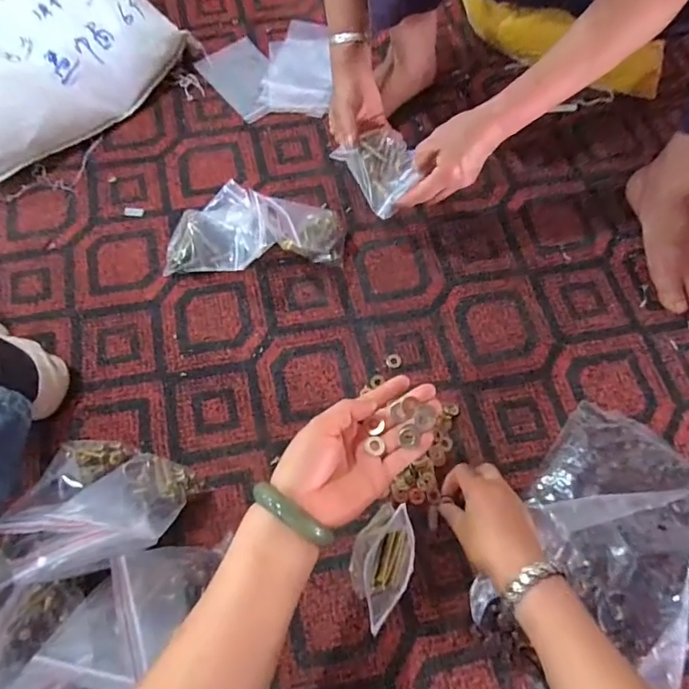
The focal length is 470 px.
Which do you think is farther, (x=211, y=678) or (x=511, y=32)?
(x=511, y=32)

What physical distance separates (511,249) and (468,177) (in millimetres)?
127

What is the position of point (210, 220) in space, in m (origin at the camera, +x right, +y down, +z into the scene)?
(-0.162, -0.150, 0.574)

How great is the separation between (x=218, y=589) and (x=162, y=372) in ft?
0.998

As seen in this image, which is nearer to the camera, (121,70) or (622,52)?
(622,52)

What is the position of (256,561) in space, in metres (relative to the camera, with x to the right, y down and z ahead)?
(-0.060, 0.147, 0.321)

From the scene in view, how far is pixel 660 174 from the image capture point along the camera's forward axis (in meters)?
0.579

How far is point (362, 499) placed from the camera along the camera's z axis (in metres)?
0.356

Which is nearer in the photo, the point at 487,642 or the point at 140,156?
the point at 487,642

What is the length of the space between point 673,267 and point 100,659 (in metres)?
0.717

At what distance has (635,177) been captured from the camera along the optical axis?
623 millimetres

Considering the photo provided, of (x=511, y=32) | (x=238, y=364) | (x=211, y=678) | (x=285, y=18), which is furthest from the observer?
(x=285, y=18)

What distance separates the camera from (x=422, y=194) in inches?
21.49

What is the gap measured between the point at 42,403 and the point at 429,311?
1.446 ft

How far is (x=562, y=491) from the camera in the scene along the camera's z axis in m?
0.485

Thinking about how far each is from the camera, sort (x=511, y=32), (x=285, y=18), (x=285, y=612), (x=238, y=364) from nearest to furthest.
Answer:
(x=285, y=612)
(x=238, y=364)
(x=511, y=32)
(x=285, y=18)

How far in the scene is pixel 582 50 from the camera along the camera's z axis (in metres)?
0.473

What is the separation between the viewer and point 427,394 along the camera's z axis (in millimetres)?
399

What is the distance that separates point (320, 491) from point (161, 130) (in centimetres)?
59.4

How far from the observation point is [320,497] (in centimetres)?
33.9

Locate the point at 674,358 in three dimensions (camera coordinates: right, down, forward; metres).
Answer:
(0.393, 0.017, 0.565)

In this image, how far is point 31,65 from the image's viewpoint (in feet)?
2.081

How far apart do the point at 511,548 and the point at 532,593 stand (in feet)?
0.136
